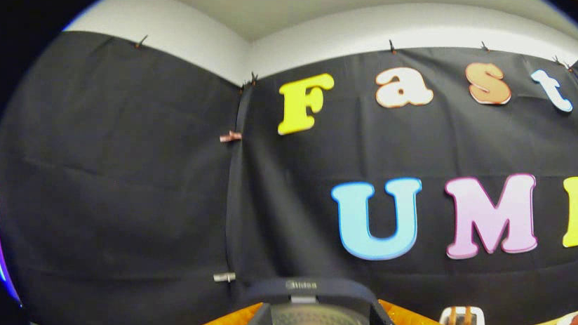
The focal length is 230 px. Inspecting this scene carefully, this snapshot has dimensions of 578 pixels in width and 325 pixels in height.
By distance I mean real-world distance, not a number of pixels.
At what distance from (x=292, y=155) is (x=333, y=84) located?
44.0 cm

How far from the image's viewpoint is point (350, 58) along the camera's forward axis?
40.33 inches

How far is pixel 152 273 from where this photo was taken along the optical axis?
0.618 meters

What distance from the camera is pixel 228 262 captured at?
908 millimetres

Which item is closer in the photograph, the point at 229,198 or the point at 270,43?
the point at 229,198

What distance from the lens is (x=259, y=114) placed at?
4.042 feet

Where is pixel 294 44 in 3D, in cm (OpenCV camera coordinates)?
(-0.2, -95.4, 138.7)

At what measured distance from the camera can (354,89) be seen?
3.082 ft

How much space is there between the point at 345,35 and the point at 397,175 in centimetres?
107.6

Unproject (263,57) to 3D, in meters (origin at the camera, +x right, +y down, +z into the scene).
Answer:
(-0.218, -0.898, 1.505)

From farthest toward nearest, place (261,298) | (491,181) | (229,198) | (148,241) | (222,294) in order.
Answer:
(229,198), (222,294), (148,241), (491,181), (261,298)

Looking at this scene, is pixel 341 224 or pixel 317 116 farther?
pixel 317 116

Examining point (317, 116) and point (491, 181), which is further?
point (317, 116)

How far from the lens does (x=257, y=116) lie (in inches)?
48.49

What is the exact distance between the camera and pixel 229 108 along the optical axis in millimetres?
1269

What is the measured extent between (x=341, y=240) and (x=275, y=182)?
0.411 m

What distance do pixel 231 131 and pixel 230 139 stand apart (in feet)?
0.224

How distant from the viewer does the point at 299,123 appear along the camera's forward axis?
1040 millimetres

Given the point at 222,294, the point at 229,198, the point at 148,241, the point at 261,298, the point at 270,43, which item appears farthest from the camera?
the point at 270,43

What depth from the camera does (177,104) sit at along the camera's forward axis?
977mm

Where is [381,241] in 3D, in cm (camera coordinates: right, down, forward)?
(30.5, 29.3, 64.9)

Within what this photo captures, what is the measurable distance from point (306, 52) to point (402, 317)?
1.478 meters

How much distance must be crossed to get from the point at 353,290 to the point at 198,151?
0.976m
